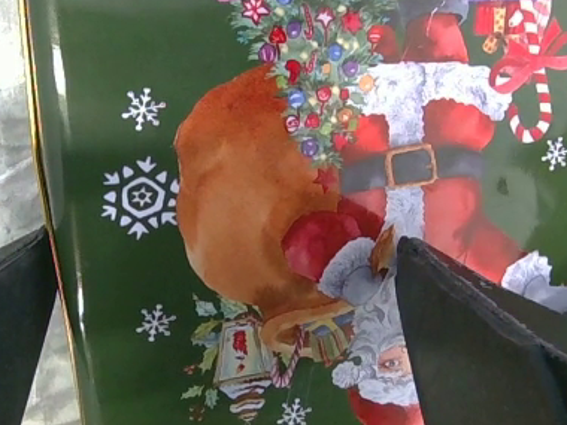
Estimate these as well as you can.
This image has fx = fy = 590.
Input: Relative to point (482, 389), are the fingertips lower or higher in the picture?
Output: higher
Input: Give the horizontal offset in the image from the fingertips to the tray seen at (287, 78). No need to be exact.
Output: right: 14 millimetres
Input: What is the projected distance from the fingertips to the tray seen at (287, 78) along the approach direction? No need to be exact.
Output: 20 millimetres
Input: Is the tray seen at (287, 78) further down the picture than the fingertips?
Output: no
